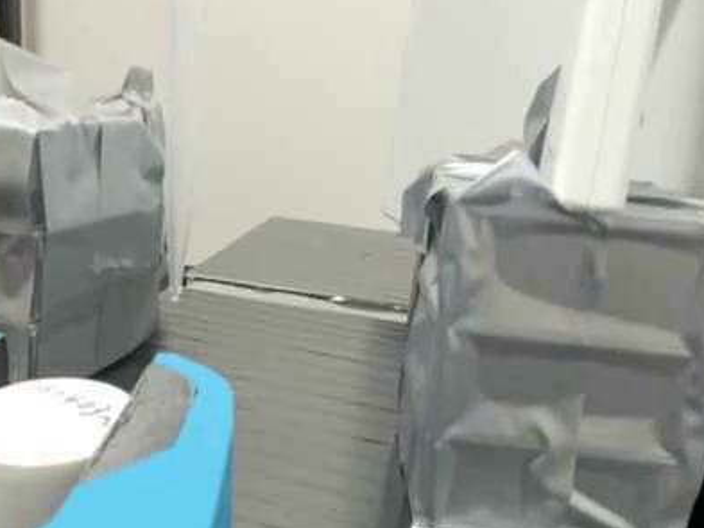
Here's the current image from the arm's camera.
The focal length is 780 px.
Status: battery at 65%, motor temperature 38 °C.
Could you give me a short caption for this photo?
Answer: Grey-covered objects either side of a walkway
depth from camera for the white round cap at (24, 462)
Roughly is fine.
Answer: Close to 106 mm.
depth from camera for pixel (599, 417)
Roughly is fine.
Answer: 245 mm.
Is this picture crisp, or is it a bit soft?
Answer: It's rather soft and blurry, with fine details smeared.
Which lies at a shorter distance from the camera: pixel (13, 111) or pixel (575, 421)?
Answer: Pixel (575, 421) is nearer.
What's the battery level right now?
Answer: 65%
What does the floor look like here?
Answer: Grey, with plank-like lines
